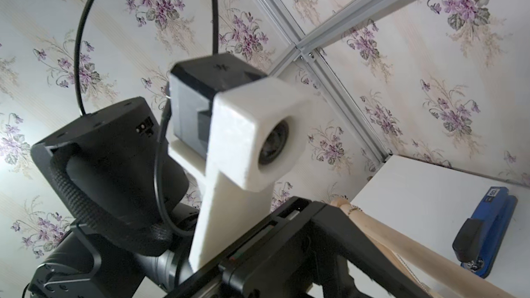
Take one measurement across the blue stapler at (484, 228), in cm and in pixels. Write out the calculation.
Actual size ≈ 6.7 cm
Edge pixels: (465, 221), (503, 236)
Apparent size = √((503 − 465)² + (236 − 221)²) = 41 px
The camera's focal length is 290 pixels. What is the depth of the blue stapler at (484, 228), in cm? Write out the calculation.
Depth = focal length × actual size ÷ apparent size = 290 × 6.7 ÷ 41 = 47.4 cm
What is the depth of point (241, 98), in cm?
9.5
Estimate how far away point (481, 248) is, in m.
0.45
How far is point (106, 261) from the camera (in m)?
0.20
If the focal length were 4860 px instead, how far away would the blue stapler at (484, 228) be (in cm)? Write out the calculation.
Depth = focal length × actual size ÷ apparent size = 4860 × 6.7 ÷ 41 = 794.2 cm
